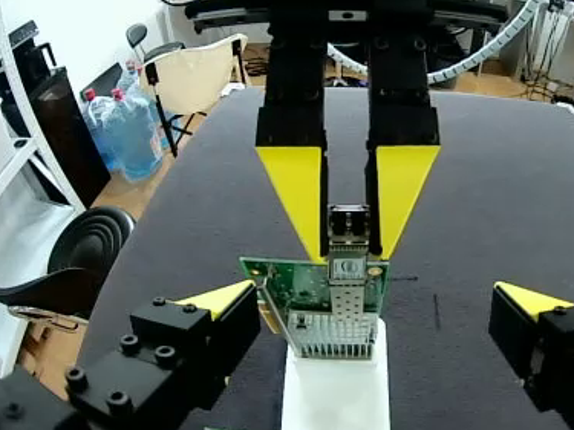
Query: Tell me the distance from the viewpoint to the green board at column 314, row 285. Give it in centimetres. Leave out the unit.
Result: 15.0
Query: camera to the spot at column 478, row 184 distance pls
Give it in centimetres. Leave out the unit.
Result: 34.1
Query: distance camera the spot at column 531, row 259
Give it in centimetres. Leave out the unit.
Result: 25.9
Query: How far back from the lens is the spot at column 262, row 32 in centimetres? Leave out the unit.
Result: 272.7
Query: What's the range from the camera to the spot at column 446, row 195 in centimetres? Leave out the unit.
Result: 34.0
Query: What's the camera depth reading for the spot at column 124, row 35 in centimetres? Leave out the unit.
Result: 194.7
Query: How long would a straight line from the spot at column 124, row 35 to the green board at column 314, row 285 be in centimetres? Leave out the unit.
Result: 257.5
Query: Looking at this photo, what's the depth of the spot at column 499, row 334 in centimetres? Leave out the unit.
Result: 8.6
